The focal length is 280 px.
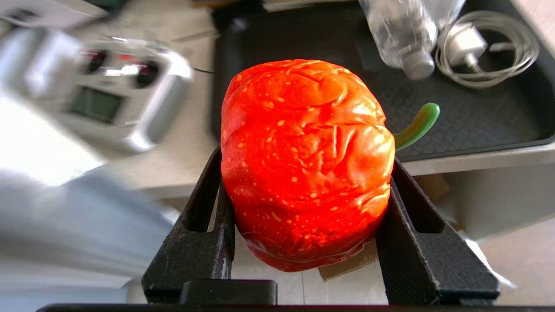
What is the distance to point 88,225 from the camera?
0.239 meters

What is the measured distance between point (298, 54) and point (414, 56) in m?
0.181

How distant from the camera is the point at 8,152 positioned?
16.1cm

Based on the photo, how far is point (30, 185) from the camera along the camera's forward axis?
177mm

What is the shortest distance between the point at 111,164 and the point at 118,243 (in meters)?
0.183

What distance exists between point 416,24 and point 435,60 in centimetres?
7.4

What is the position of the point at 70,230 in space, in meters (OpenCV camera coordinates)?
(-0.172, 0.061, 0.227)

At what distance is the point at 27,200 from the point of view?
18.0 cm

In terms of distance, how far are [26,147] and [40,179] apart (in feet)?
0.075

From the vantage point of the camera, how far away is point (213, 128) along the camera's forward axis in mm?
400

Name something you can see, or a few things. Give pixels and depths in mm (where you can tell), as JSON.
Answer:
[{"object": "handheld controller", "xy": [113, 87]}, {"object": "white cable", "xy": [486, 43]}, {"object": "bottle", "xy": [403, 30], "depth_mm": 334}, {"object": "black tray", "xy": [477, 121]}]

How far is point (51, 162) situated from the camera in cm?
19.1

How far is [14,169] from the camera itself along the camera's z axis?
16.5 cm

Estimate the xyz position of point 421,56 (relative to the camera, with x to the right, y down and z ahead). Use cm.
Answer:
(17.1, -12.0, 33.4)

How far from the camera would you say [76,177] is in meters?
0.212
